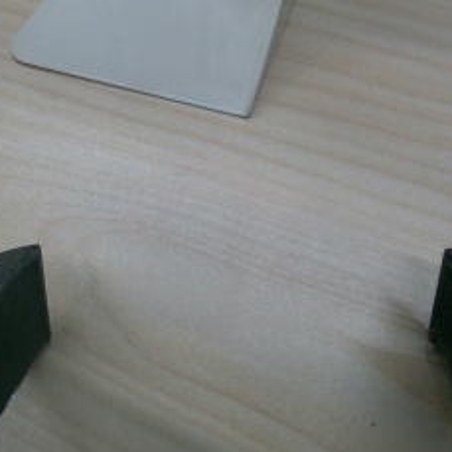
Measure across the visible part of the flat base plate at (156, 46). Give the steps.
Actual size: about 8.4 cm
Edge pixels: (16, 59), (269, 59)
Apparent size = 269 - 16 = 253 px
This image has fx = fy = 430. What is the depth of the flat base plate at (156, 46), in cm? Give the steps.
Depth = focal length * actual size / apparent size = 430 * 8.4 / 253 = 14.3 cm
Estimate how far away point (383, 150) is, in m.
0.125
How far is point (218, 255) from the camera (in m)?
0.110
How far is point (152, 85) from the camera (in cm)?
13.6
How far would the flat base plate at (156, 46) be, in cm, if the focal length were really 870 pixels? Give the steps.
Depth = focal length * actual size / apparent size = 870 * 8.4 / 253 = 28.9 cm
